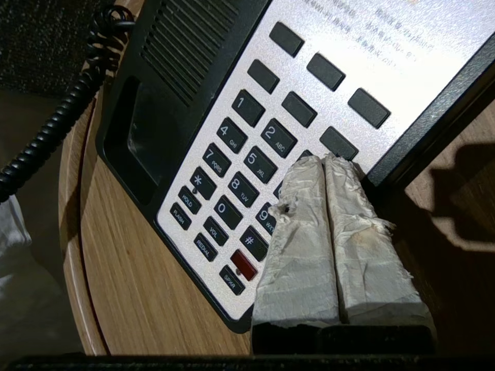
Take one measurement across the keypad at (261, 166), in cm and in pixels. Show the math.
Actual size: about 1.5 cm
Endpoints: (248, 153), (271, 176)
Size in the image = sqrt((271 - 248)^2 + (176 - 153)^2) = 33 px
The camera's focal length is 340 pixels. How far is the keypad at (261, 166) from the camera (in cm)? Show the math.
Distance from the camera = focal length * actual size / size in the image = 340 * 1.5 / 33 = 15.5 cm
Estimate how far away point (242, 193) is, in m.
0.150
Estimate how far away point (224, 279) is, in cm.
16.6
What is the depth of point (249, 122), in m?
0.142
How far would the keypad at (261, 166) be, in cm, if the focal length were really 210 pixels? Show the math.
Distance from the camera = focal length * actual size / size in the image = 210 * 1.5 / 33 = 9.5 cm
